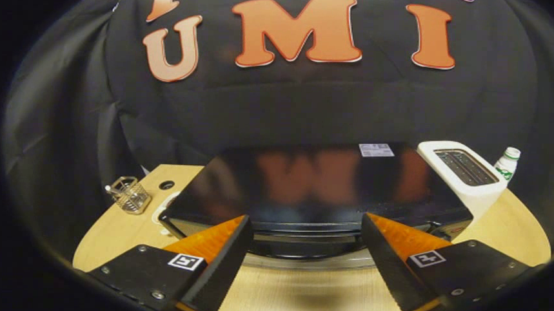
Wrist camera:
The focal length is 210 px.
Is the spot at pixel (391, 51) set back farther from the camera than the spot at pixel (271, 137)?
=> No.
how far away is the spot at pixel (385, 210) from the camera in this shot
(Unit: inches) No need to be exact. Reply in plain English.
=> Looking through the camera, the spot at pixel (385, 210) is about 8 inches away.
Give me the range from the camera to the spot at pixel (398, 185). (Unit: inches) No need to be exact. Reply in plain English.
=> The depth of the spot at pixel (398, 185) is 9 inches.
Please estimate how far the spot at pixel (271, 137) lies from the spot at pixel (469, 115). (Unit: inches) No need to be exact. Reply in plain English.
=> The spot at pixel (271, 137) and the spot at pixel (469, 115) sit about 25 inches from each other.
